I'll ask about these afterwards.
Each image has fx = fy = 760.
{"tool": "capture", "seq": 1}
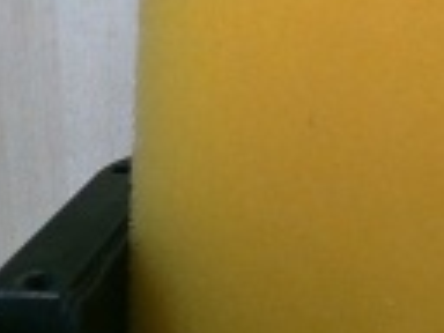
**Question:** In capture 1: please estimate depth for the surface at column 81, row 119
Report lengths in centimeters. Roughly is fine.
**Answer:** That's 18 cm.

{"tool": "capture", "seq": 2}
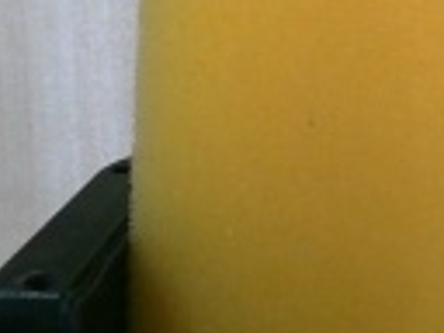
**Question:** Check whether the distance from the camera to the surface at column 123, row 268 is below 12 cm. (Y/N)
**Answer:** Y

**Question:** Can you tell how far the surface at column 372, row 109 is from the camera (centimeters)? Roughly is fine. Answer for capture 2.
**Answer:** The depth is 6 cm.

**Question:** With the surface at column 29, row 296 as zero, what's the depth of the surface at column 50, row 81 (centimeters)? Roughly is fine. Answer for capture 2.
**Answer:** About 11 cm further away.

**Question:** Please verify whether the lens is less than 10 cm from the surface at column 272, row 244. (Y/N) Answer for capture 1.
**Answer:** Y

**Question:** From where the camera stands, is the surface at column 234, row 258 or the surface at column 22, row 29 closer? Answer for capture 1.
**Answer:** I'd say the surface at column 234, row 258.

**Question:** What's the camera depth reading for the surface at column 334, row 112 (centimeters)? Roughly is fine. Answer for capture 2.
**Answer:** It's about 6 cm away.

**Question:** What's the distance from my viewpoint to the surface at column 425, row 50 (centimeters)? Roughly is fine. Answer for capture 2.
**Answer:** Roughly 6 cm.

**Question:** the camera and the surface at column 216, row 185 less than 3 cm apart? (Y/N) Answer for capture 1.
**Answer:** N

